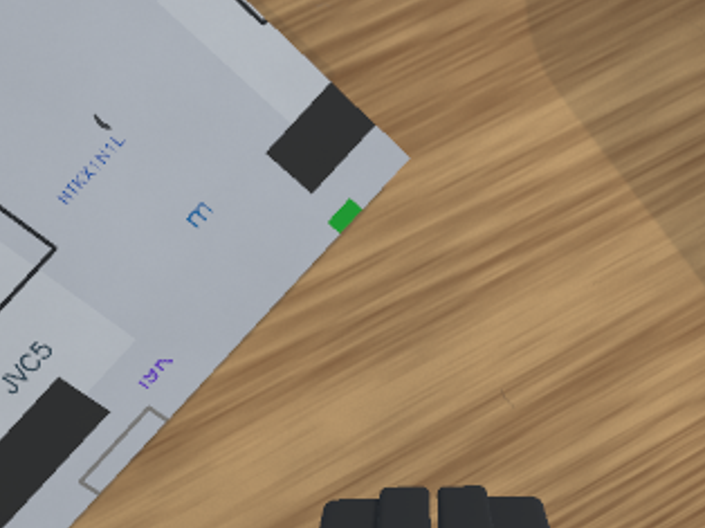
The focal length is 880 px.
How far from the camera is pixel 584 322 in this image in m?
0.259

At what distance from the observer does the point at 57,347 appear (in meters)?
0.218

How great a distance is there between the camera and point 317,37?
0.222 metres

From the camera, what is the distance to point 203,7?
0.201m

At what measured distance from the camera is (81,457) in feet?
0.745

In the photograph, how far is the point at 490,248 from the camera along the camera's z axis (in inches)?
9.71

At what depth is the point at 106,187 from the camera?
209 mm
